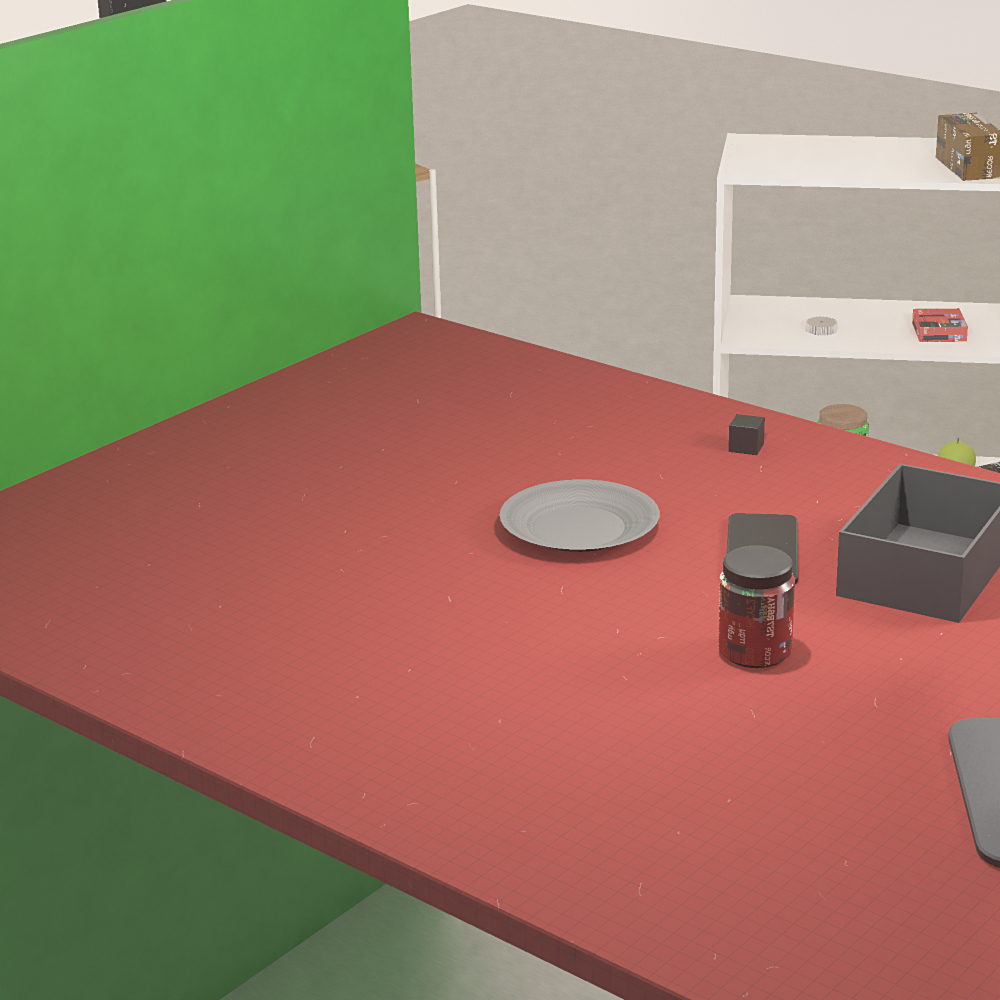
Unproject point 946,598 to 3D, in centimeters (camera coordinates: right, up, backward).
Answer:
(43.2, -9.5, -210.0)

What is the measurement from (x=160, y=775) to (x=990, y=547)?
1.139m

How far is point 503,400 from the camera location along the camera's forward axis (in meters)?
2.629

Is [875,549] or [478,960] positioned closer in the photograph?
[875,549]

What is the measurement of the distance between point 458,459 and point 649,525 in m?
0.298

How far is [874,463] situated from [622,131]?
4445 millimetres

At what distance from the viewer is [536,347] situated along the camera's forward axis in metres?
2.784

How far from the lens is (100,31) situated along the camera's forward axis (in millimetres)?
2371

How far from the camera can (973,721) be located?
1.922 meters

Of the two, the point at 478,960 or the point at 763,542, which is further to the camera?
the point at 478,960

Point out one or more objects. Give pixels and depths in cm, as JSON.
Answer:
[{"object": "bin", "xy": [924, 523], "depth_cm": 228.0}, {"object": "cube", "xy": [746, 434], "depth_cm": 246.1}]

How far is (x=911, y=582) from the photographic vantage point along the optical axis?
2.112 meters

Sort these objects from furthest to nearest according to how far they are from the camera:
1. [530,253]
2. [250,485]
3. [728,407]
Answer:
[530,253] → [728,407] → [250,485]

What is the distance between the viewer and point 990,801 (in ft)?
5.933

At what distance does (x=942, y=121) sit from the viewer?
11.244ft

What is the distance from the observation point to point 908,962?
163.4 cm

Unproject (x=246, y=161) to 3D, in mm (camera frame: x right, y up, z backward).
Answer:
(-303, 404, -2595)

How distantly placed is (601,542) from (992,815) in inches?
23.85
